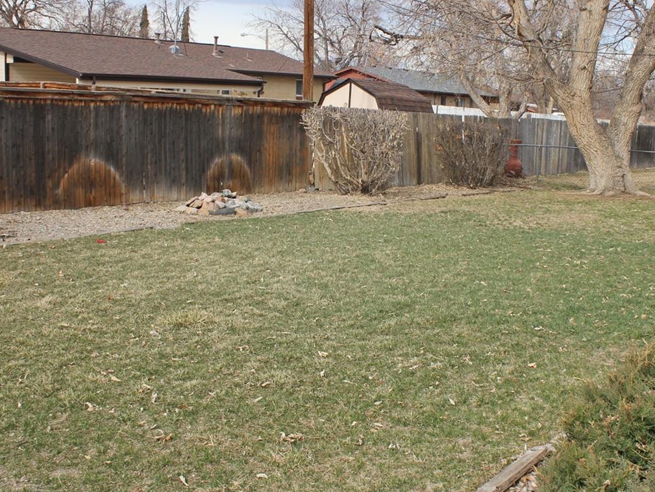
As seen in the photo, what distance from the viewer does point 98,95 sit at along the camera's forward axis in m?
12.1

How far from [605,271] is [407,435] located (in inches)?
199

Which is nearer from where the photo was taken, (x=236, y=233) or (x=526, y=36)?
(x=236, y=233)

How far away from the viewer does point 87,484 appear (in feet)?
11.7

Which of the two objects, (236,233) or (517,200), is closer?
(236,233)

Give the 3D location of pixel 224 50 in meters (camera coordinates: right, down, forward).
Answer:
(-4.48, -8.55, 31.85)

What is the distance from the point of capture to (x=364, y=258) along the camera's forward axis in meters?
8.68

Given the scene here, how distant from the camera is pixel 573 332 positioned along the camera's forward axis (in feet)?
19.6

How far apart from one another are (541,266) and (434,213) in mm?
4621

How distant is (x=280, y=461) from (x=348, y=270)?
433cm

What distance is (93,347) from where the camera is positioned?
5383mm

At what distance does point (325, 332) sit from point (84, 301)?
2221 mm

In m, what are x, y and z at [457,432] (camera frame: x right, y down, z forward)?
(0.73, 1.04, 4.14)

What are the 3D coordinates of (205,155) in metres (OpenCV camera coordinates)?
(-2.31, -1.73, 13.95)

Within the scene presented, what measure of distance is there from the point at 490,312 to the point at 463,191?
10841mm

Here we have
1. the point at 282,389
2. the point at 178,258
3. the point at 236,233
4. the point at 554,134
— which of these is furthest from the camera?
the point at 554,134

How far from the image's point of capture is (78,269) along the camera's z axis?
777 centimetres

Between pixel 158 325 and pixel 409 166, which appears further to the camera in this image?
pixel 409 166

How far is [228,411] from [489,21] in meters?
14.0

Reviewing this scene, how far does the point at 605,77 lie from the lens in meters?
30.8

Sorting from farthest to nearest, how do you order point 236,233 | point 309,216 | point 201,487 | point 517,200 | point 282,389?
1. point 517,200
2. point 309,216
3. point 236,233
4. point 282,389
5. point 201,487

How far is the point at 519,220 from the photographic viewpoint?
12379mm

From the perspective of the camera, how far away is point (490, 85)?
34.1 metres
